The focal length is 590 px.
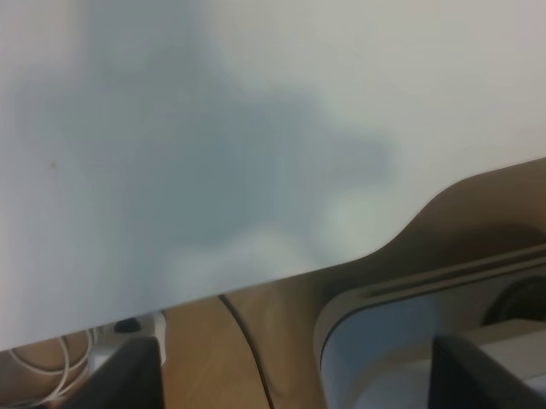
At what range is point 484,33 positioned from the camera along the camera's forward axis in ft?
0.896

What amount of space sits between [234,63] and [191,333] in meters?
0.719

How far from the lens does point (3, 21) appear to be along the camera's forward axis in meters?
0.272

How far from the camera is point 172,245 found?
11.12 inches

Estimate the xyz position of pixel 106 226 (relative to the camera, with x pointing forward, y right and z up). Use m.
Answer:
(0.282, -0.078, -0.011)

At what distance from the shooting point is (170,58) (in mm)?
274

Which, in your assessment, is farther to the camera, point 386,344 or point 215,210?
point 386,344

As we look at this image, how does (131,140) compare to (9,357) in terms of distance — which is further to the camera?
(9,357)

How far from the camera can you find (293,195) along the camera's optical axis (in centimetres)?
28.0

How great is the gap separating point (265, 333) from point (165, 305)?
0.666m

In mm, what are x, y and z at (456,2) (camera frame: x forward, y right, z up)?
(271, 84, 92)

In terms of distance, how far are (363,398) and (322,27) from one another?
0.300 meters

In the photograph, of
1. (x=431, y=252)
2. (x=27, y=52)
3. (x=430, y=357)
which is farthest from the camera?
(x=431, y=252)

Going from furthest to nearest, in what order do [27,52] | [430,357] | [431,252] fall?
[431,252]
[430,357]
[27,52]

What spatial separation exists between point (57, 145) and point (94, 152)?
0.017 metres

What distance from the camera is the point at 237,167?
280 mm

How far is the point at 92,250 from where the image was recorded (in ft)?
0.928

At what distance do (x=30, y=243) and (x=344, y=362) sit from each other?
0.362m

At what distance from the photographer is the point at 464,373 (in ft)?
0.328

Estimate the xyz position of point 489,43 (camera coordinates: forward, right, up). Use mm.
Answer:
(274, 100, 74)

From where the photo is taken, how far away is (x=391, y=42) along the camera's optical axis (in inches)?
10.77

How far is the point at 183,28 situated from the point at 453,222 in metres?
0.640

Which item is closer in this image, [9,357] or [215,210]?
[215,210]
